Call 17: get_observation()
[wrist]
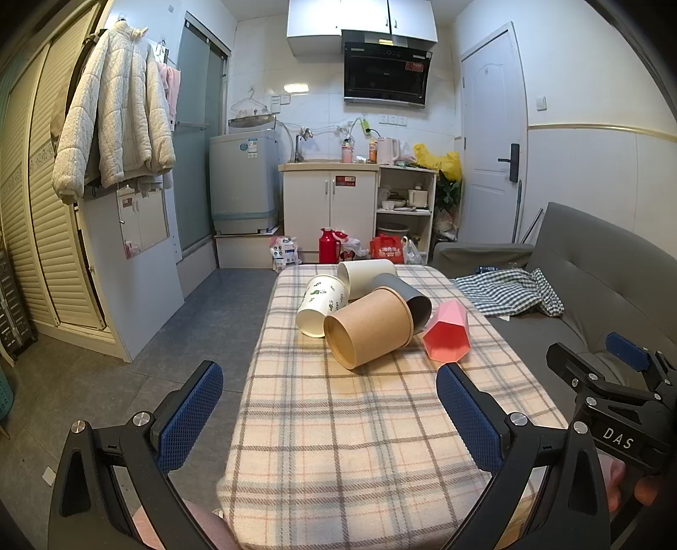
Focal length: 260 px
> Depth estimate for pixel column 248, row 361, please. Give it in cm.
106.5
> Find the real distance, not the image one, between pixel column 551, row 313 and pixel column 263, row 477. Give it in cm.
110.9
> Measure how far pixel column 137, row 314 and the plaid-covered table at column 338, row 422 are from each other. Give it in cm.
123.7
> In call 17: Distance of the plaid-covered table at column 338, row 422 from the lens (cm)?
24.7
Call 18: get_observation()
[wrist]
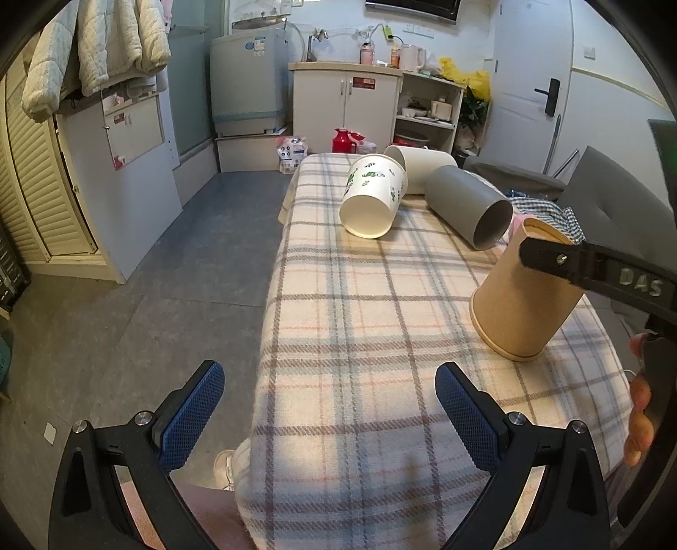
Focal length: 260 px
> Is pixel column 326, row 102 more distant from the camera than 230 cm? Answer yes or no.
No.
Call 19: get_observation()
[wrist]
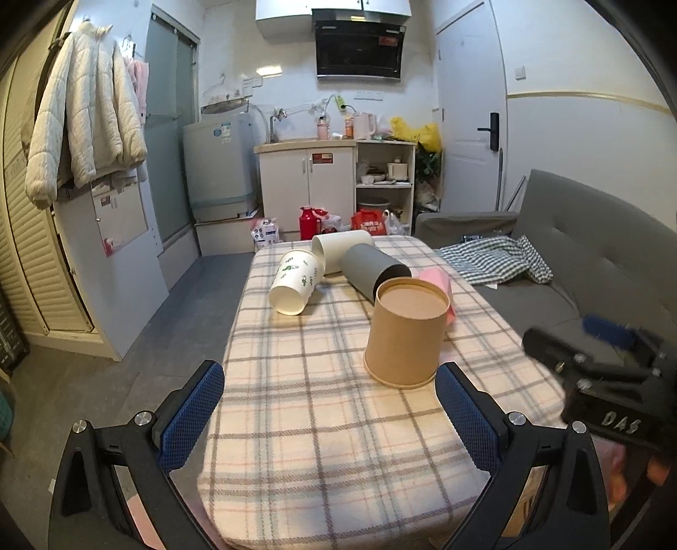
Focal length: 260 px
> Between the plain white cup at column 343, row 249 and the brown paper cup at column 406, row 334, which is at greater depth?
plain white cup
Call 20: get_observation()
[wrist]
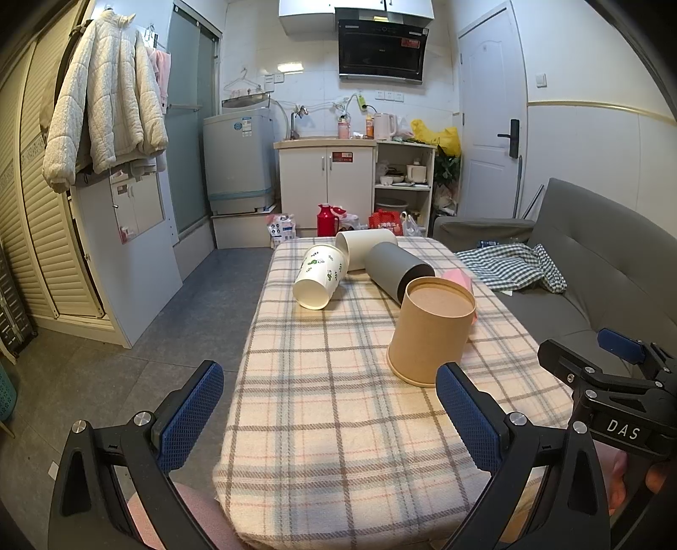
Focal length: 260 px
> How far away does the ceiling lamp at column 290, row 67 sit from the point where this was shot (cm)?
164.4
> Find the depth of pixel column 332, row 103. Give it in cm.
183.4
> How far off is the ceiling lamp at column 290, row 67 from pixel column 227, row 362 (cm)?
234.4
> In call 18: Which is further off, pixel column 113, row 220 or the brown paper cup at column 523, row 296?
pixel column 113, row 220
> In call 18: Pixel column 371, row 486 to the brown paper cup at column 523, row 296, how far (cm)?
15.4
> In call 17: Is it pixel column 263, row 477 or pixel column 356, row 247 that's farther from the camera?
pixel column 356, row 247
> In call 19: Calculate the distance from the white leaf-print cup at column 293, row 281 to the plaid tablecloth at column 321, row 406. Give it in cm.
17.2
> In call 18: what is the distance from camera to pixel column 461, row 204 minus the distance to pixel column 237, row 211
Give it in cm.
-104.3
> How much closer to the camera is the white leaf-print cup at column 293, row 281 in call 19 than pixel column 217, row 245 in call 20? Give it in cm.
164.7
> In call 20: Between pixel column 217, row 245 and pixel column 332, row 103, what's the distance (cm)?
157.9
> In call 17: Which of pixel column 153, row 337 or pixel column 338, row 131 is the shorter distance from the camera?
pixel column 153, row 337
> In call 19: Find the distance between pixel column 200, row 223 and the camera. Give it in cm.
182.8
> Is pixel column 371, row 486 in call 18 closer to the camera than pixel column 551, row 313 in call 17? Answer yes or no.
Yes.
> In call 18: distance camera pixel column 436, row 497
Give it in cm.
10.4
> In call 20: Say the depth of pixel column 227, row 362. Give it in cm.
95.4
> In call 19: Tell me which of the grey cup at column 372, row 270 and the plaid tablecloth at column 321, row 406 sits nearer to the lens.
plaid tablecloth
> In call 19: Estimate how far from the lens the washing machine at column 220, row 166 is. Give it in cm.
160.8
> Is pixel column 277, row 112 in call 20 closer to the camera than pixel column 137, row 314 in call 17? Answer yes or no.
No.
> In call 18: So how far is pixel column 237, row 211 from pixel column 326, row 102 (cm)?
98.0
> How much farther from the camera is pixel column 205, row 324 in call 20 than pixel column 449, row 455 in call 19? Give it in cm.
97.0
